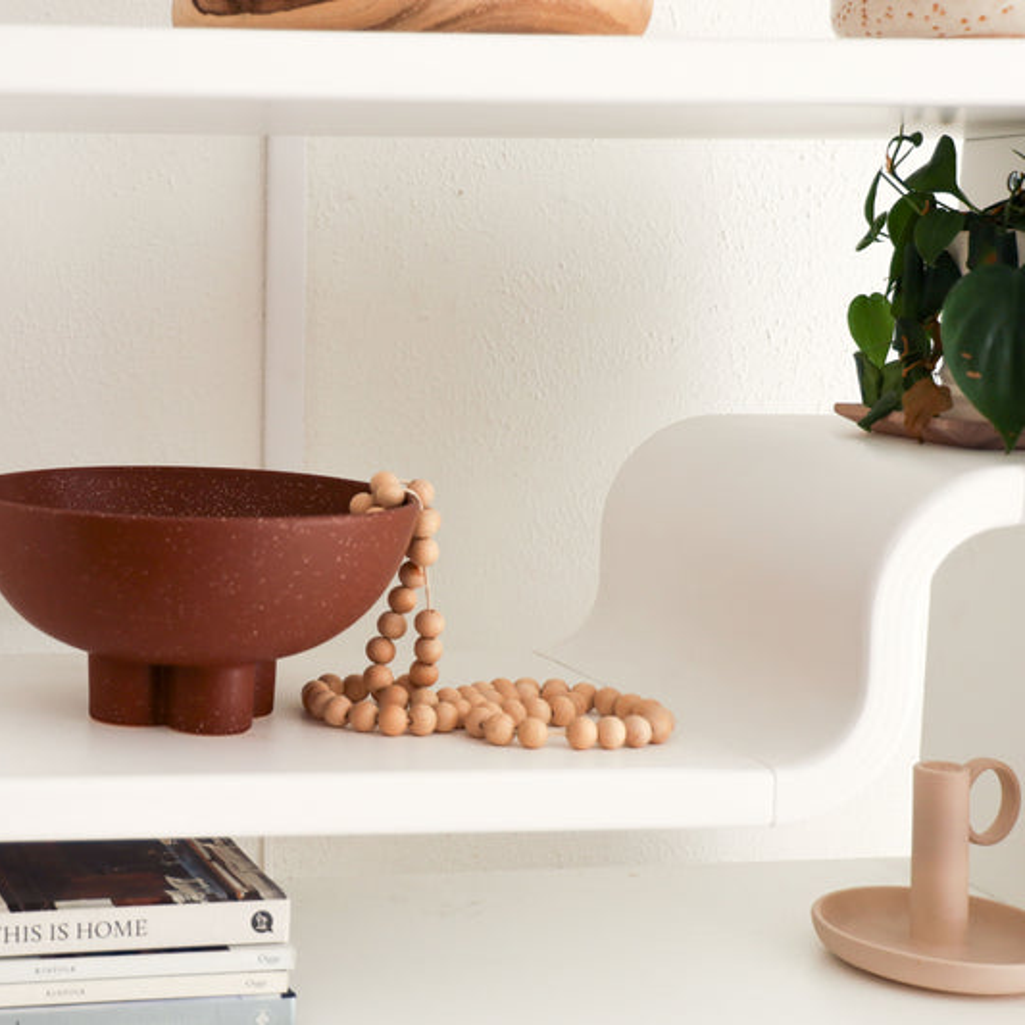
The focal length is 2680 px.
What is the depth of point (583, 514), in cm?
193.7
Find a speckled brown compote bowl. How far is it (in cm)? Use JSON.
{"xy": [185, 575], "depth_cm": 142.0}
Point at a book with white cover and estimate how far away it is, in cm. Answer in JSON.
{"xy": [52, 966], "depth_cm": 146.7}
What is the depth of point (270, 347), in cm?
185.7
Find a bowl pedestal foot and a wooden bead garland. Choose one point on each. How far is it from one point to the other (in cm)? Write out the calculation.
Bowl pedestal foot: pixel (181, 695), depth: about 148.7 cm
Wooden bead garland: pixel (477, 699), depth: about 153.3 cm
Difference in the image plane: about 16.8 cm
Depth difference = 153.3 - 148.7 = 4.6 cm
Straight-line distance = sqrt(difference in the image plane^2 + depth difference^2) = sqrt(16.8^2 + 4.6^2) = 17.4 cm
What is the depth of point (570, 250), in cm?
190.4
